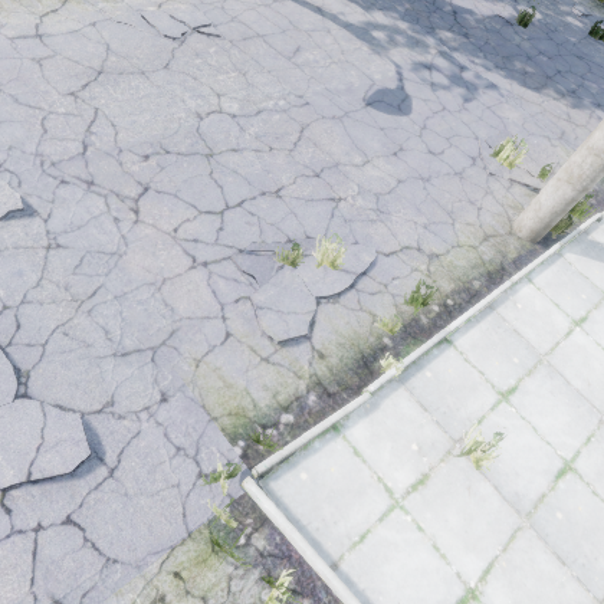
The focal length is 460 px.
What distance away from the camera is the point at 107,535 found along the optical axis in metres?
3.63

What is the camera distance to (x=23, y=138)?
5921mm

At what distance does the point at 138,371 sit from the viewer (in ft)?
14.8

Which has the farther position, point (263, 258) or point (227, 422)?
point (263, 258)

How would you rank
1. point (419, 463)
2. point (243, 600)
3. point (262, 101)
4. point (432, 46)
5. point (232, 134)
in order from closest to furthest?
point (243, 600), point (419, 463), point (232, 134), point (262, 101), point (432, 46)

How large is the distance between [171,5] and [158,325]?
6696mm

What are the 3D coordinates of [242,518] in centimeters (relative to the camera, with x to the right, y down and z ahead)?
(-53, 195, 396)

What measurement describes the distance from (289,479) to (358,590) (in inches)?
44.1

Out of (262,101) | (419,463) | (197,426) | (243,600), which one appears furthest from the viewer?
(262,101)

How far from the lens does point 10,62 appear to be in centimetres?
668

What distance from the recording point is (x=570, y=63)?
11880 mm

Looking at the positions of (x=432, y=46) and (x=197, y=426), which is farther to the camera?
(x=432, y=46)

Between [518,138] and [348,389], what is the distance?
6719 mm

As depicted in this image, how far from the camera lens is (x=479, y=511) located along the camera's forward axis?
179 inches

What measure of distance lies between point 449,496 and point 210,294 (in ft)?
11.0

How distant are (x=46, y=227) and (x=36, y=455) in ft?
8.64

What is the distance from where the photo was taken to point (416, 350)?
538 cm

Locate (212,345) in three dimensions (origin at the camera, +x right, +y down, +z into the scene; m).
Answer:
(-0.96, 0.49, 4.89)

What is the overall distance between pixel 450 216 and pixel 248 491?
5.18 metres

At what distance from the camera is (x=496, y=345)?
5.92m

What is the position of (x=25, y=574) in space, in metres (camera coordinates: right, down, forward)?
(-2.12, 2.10, 3.35)

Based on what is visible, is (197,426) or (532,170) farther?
(532,170)

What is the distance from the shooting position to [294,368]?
4.98 metres
